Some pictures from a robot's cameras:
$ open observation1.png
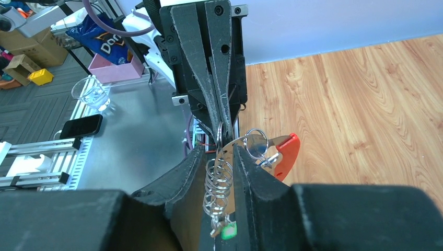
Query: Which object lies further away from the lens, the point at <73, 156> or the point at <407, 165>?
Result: The point at <73, 156>.
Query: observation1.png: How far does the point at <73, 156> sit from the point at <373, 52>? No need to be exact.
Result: 962 millimeters.
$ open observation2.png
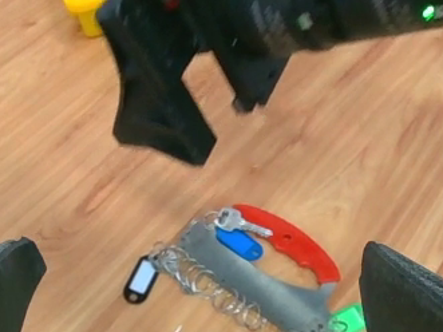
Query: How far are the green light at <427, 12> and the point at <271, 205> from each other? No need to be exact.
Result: 325 millimeters.
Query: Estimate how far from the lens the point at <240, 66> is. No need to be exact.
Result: 301 millimeters.
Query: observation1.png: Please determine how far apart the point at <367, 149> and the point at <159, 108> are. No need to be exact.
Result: 584 millimeters.
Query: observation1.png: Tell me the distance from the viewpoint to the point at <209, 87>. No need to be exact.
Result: 178 millimeters.
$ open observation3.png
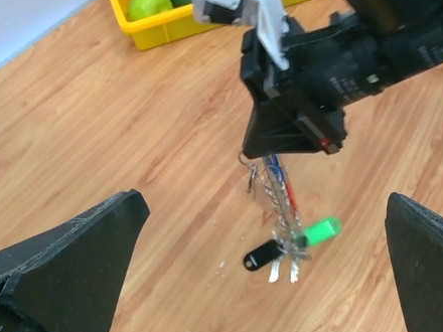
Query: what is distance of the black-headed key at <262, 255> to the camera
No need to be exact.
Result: 488 millimeters.
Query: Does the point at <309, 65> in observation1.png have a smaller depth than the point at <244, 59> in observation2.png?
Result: No.
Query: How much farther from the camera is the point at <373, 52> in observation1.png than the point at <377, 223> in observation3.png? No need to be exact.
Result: 160 millimeters.
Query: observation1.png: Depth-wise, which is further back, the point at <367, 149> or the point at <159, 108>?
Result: The point at <159, 108>.
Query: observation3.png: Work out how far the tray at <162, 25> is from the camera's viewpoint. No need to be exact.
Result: 665 millimeters.
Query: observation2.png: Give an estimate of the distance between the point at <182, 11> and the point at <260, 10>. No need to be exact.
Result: 38 millimeters.
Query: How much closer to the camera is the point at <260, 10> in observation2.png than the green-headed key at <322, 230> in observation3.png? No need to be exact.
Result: 188 millimeters.
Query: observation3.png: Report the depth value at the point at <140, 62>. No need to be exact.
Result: 690 millimeters.
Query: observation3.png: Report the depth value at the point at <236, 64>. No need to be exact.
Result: 666 millimeters.
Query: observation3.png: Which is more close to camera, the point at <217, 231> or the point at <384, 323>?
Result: The point at <384, 323>.
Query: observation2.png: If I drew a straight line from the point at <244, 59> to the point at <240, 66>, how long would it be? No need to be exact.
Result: 5 millimeters.
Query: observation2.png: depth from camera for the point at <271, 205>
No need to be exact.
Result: 549 millimeters.
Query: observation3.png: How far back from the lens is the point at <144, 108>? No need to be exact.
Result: 636 millimeters.
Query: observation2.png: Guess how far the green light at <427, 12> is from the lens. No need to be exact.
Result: 243 millimeters.
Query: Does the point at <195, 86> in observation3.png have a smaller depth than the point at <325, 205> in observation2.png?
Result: No.
